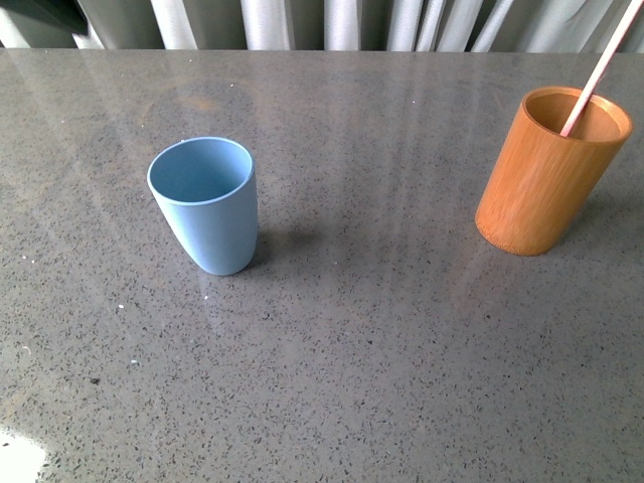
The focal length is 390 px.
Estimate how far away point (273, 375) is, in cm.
30.5
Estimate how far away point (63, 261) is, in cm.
37.4
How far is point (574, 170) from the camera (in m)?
0.307
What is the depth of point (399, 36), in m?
0.663
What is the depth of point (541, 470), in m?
0.268
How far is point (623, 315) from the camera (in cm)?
34.7
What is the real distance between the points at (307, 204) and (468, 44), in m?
0.460
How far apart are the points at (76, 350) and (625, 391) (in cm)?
43.4
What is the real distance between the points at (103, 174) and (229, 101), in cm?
19.9
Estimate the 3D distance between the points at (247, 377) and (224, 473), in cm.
6.5
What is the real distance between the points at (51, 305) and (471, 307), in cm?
37.0
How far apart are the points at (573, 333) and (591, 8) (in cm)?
55.7
